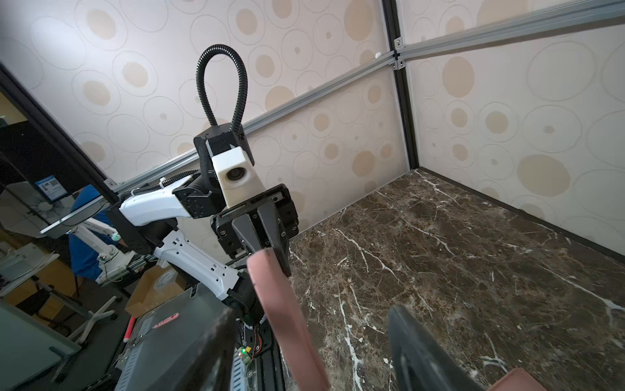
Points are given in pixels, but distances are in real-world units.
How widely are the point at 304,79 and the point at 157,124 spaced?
47.4 cm

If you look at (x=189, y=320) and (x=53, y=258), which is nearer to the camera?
(x=189, y=320)

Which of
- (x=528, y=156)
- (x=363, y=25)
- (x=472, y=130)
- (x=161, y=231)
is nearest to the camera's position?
(x=161, y=231)

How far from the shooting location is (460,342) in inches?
16.53

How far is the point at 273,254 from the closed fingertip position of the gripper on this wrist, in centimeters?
3.6

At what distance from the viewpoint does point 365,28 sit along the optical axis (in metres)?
0.728

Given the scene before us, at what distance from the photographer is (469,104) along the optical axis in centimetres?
62.7

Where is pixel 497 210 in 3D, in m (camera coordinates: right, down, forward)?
(0.521, 0.045, 0.616)

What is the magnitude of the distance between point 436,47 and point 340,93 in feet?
1.000

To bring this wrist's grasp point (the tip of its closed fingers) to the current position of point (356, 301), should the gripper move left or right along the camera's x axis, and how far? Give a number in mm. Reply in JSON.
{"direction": "right", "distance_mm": 114}

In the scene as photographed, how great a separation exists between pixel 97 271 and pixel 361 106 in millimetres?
1655

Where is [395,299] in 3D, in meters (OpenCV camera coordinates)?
(0.201, 0.240, 0.530)

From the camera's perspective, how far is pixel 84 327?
2.145m

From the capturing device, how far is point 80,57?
55.5cm

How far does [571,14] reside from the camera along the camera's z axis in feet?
1.180

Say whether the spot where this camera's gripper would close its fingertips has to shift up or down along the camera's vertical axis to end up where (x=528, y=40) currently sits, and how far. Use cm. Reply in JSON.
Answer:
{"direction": "up", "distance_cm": 34.3}

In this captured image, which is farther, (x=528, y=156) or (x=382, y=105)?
(x=382, y=105)

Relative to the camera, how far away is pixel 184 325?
28.14 inches

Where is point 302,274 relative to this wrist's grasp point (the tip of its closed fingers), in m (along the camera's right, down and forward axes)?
(-0.030, 0.193, 0.605)

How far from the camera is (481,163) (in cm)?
67.3

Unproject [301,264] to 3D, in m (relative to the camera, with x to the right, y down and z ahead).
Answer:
(-0.037, 0.222, 0.735)

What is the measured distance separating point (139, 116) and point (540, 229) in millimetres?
1100

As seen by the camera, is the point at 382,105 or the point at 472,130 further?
the point at 382,105

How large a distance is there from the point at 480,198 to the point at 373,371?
0.792 m

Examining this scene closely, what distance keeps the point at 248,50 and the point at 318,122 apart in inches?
11.82

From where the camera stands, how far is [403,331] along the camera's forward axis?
8.1 cm

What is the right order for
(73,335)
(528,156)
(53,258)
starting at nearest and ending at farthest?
(528,156)
(53,258)
(73,335)
